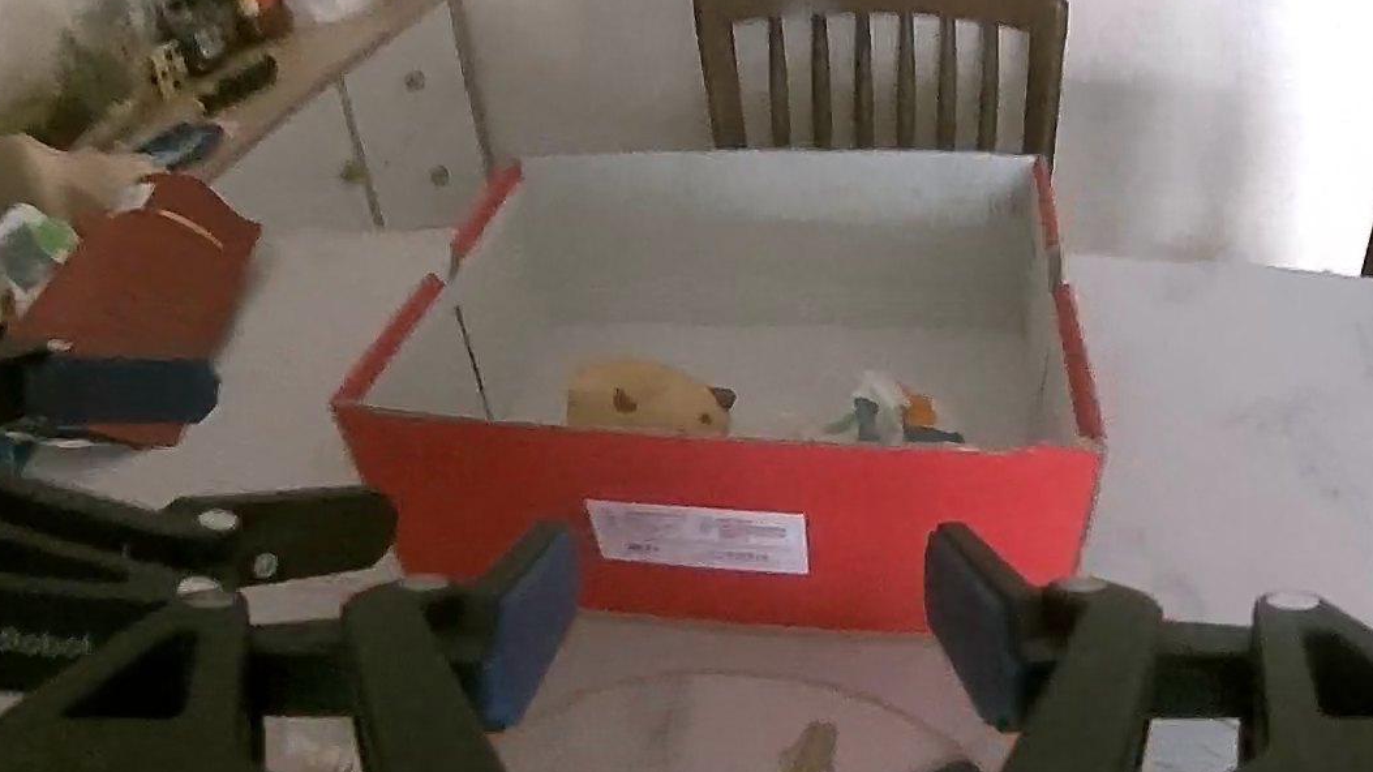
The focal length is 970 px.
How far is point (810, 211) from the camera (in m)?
0.499
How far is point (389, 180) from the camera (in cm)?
108.9
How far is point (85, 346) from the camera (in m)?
0.514
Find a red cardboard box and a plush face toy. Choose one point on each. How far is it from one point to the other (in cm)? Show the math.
Red cardboard box: at (780, 279), depth ≈ 52.4 cm
Plush face toy: at (614, 391), depth ≈ 43.7 cm
Difference in the image plane ≈ 9.4 cm
Depth difference = 52.4 − 43.7 = 8.7 cm
Straight-line distance = √(difference in the image plane² + depth difference²) = √(9.4² + 8.7²) = 12.8 cm
